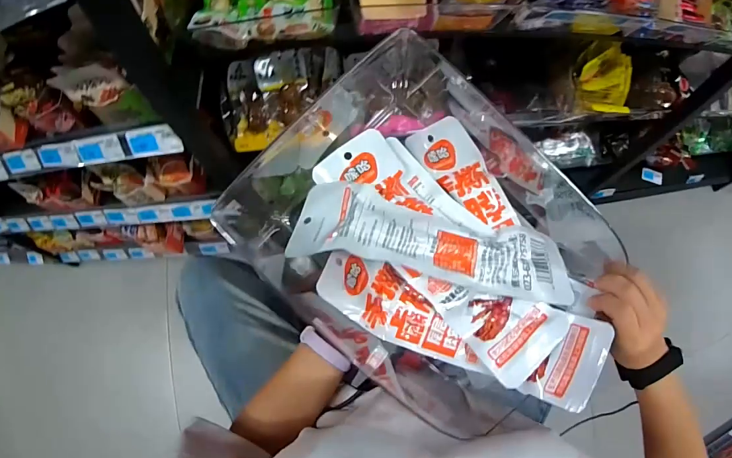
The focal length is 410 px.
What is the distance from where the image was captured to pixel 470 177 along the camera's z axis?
0.357 m

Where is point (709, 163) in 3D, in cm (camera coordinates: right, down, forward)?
(105.6, -17.1, 91.0)

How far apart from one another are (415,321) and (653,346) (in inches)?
8.88

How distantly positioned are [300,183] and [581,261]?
29.7cm

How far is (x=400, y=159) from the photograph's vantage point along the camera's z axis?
38.5 cm

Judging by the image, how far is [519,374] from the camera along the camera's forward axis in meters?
0.303

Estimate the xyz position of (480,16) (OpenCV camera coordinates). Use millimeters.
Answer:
(128, -244, 408)

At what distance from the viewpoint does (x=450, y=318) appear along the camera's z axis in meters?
0.338

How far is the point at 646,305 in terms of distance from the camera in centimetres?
28.1

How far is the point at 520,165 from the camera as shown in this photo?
0.355 metres

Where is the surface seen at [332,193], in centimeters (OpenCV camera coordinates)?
(-3.0, -3.1, 35.3)

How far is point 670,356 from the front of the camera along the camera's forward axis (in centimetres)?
30.9

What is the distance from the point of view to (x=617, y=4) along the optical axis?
0.366 m

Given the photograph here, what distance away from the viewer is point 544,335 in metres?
0.310

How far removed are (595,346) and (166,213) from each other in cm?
72.8
